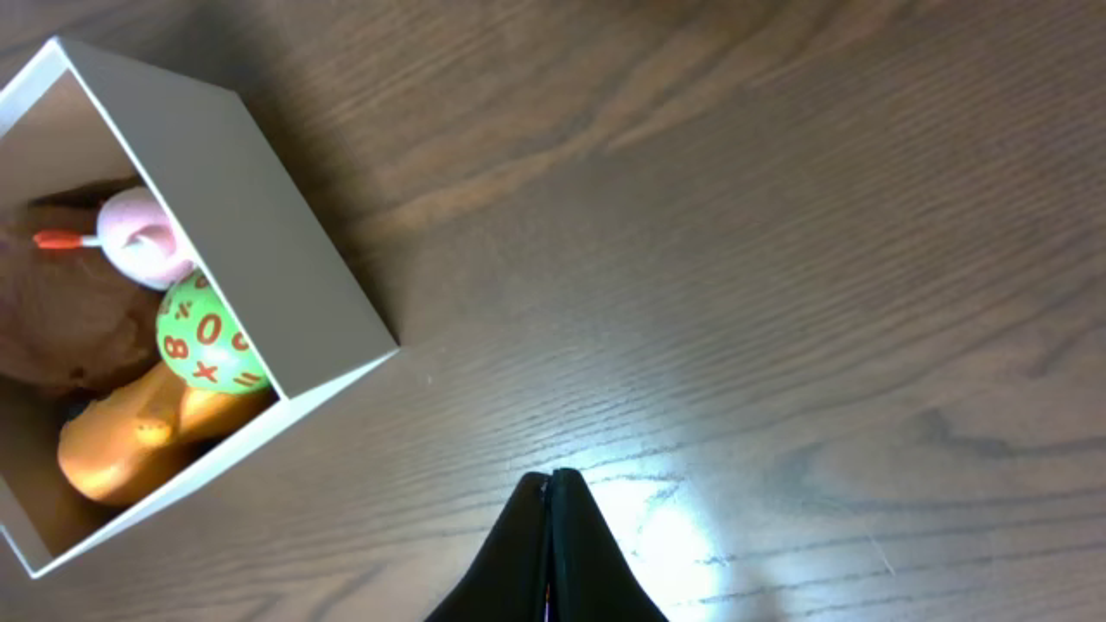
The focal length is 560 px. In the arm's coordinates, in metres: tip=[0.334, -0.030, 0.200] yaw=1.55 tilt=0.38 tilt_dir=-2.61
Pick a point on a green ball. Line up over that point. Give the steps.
Green ball: at (204, 348)
Going straight down, the gripper lands at: (630, 331)
Error right in the picture: about -0.190 m
Error up in the picture: about -0.003 m
Picture right, in the arm's axes = (cos(yaw), sin(yaw)) = (cos(1.55), sin(1.55)) = (0.021, 1.000)
Picture up, in the arm's axes = (-sin(yaw), cos(yaw)) = (-1.000, 0.021)
Move = error right * picture right + error up * picture up = -0.190 * (0.021, 1.000) + (-0.003) * (-1.000, 0.021) = (-0.001, -0.190) m
Goal = tip + move = (0.334, -0.030) + (-0.001, -0.190) = (0.333, -0.220) m
Distance to move = sqrt((-0.001)^2 + (-0.190)^2) = 0.190 m
Lined up before moving (within 0.02 m)? 0.190 >= 0.02, so no
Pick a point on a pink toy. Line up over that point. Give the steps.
Pink toy: at (144, 244)
Going straight down, the gripper lands at: (630, 331)
Error right in the picture: about -0.251 m
Error up in the picture: about 0.045 m
Picture right, in the arm's axes = (cos(yaw), sin(yaw)) = (cos(1.55), sin(1.55)) = (0.021, 1.000)
Picture up, in the arm's axes = (-sin(yaw), cos(yaw)) = (-1.000, 0.021)
Move = error right * picture right + error up * picture up = -0.251 * (0.021, 1.000) + 0.045 * (-1.000, 0.021) = (-0.050, -0.250) m
Goal = tip + move = (0.334, -0.030) + (-0.050, -0.250) = (0.284, -0.280) m
Distance to move = sqrt((-0.050)^2 + (-0.250)^2) = 0.255 m
Lined up before moving (within 0.02 m)? 0.255 >= 0.02, so no
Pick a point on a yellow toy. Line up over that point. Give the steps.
Yellow toy: at (128, 441)
Going straight down, the gripper lands at: (630, 331)
Error right in the picture: about -0.261 m
Error up in the picture: about -0.060 m
Picture right, in the arm's axes = (cos(yaw), sin(yaw)) = (cos(1.55), sin(1.55)) = (0.021, 1.000)
Picture up, in the arm's axes = (-sin(yaw), cos(yaw)) = (-1.000, 0.021)
Move = error right * picture right + error up * picture up = -0.261 * (0.021, 1.000) + (-0.060) * (-1.000, 0.021) = (0.055, -0.262) m
Goal = tip + move = (0.334, -0.030) + (0.055, -0.262) = (0.389, -0.292) m
Distance to move = sqrt(0.055^2 + (-0.262)^2) = 0.268 m
Lined up before moving (within 0.02 m)? 0.268 >= 0.02, so no
